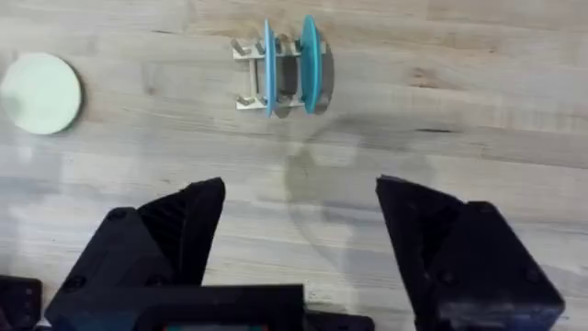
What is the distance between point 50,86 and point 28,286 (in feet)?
0.969

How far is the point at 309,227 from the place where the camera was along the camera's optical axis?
48.5 cm

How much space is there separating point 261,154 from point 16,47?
0.386 meters

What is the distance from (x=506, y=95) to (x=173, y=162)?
47.8 cm

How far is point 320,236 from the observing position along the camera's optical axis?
0.485 metres

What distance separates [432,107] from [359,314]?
0.316m

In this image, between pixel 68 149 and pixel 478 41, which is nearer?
pixel 478 41

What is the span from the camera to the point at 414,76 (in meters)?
0.466

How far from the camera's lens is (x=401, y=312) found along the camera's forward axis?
0.488 meters

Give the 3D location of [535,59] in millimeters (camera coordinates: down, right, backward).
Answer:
(-139, 324, -458)

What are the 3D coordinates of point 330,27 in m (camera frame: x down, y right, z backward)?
(-0.185, 0.045, -0.466)

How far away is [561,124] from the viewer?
46.3 centimetres

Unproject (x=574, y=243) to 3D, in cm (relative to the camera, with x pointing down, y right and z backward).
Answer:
(11.6, 39.0, -47.3)

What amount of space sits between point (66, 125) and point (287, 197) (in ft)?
1.100

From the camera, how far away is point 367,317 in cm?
48.6

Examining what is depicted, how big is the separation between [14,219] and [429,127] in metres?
0.622

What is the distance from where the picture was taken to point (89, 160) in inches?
19.29

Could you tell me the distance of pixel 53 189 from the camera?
1.623 feet

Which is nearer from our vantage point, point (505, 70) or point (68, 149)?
point (505, 70)

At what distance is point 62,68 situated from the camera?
0.477m
